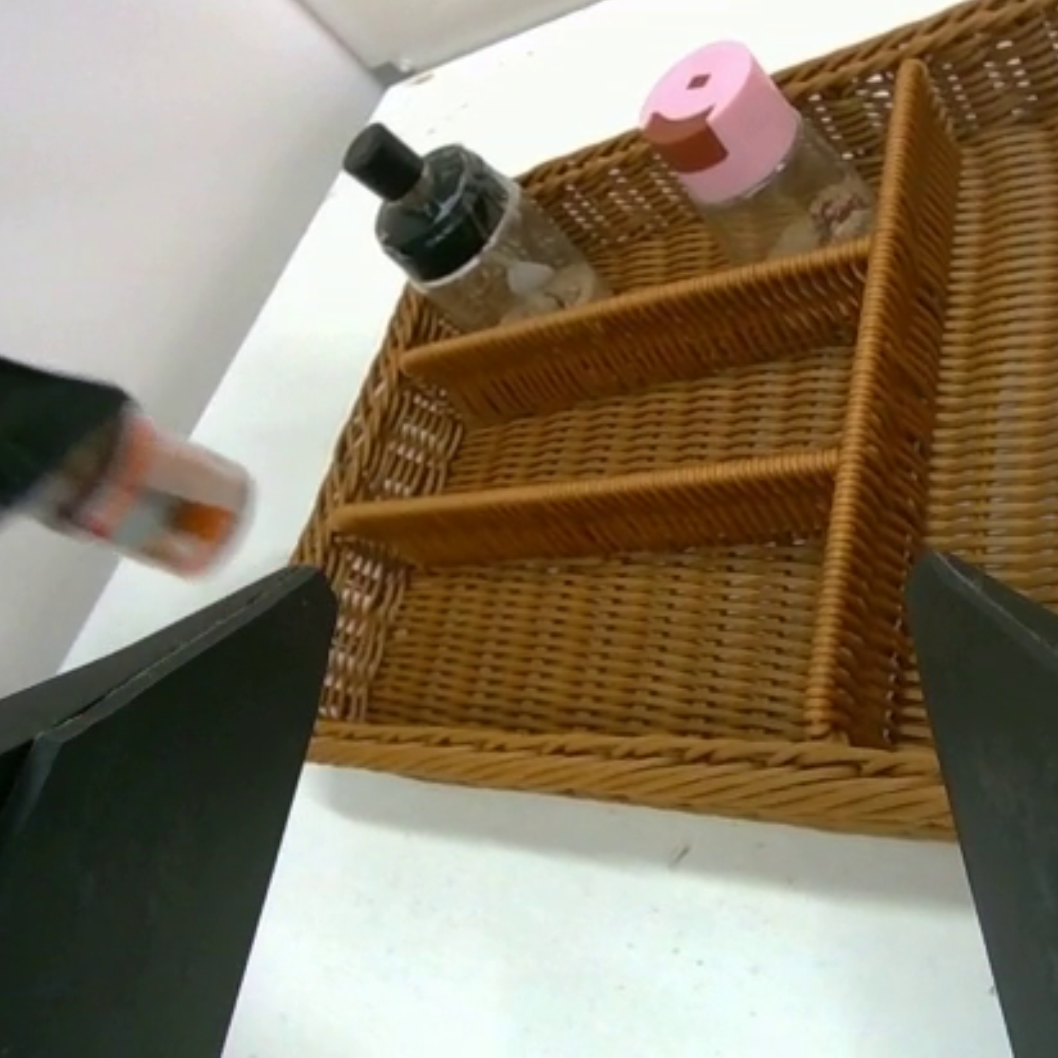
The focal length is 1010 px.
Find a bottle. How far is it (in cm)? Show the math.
Pixel: (763, 178)
Endpoints: (695, 202), (807, 124)
Size in the image = sqrt((807 - 695)**2 + (202 - 124)**2) = 136 px
Actual size ~ 4.8 cm
Distance from the camera = focal length * actual size / size in the image = 1010 * 4.8 / 136 = 35.6 cm
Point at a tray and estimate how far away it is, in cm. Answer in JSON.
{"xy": [615, 532], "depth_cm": 39.1}
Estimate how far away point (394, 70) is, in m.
0.925
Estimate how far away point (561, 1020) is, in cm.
33.0
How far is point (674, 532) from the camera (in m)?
0.377
